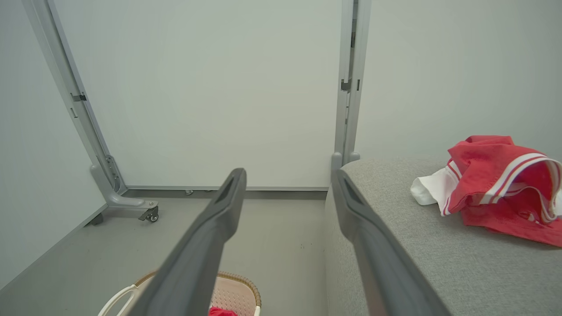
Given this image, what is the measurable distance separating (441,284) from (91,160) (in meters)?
1.043

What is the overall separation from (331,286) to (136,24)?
3.010 feet

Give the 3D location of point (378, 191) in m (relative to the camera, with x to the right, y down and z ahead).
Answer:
(0.181, 0.064, 0.395)

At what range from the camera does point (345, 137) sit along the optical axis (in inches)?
31.09

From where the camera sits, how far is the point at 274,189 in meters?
0.909

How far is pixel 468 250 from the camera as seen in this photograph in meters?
0.257

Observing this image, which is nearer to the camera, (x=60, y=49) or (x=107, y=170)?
(x=60, y=49)

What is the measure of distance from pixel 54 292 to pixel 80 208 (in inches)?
10.46

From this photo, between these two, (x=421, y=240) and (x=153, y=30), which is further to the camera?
(x=153, y=30)

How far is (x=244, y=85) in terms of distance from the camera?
742 millimetres

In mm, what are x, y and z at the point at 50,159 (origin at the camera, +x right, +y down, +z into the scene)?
(-724, 10, 646)

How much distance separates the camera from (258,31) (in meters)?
0.667

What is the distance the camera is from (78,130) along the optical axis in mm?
731

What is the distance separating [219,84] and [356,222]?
76.1cm

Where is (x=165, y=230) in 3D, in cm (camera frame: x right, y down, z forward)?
(-44.1, 28.2, 81.7)

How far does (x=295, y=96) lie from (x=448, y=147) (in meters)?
0.576

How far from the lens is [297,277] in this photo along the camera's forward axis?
0.615 m

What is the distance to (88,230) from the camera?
837mm

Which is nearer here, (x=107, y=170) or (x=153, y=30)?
(x=153, y=30)

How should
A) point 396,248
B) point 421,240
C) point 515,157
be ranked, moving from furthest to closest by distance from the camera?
point 421,240 > point 515,157 > point 396,248

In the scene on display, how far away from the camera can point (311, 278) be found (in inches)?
24.02

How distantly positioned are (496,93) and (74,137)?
1422 mm

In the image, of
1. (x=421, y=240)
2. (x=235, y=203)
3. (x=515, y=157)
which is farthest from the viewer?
(x=421, y=240)
